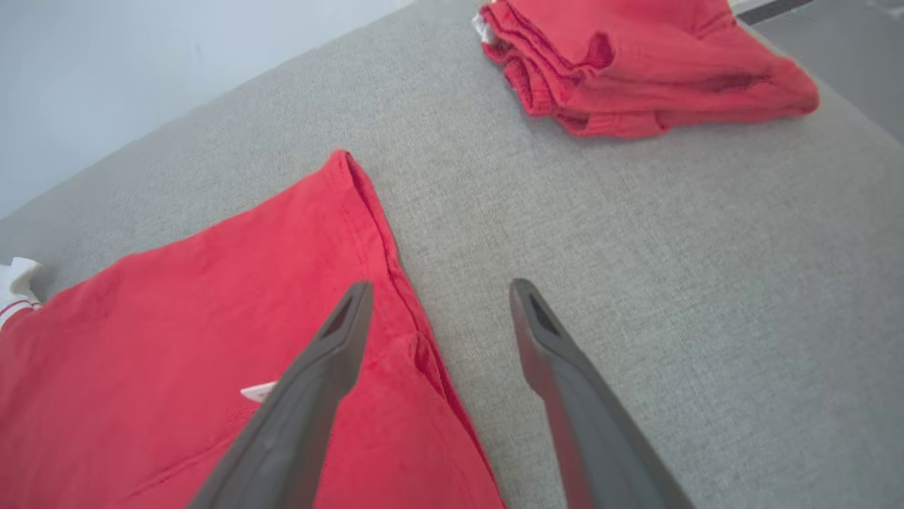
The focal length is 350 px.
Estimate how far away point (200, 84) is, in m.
0.474
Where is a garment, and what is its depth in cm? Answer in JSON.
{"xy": [632, 68], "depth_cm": 15.9}
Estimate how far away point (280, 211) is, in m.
0.227
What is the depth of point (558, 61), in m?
0.181
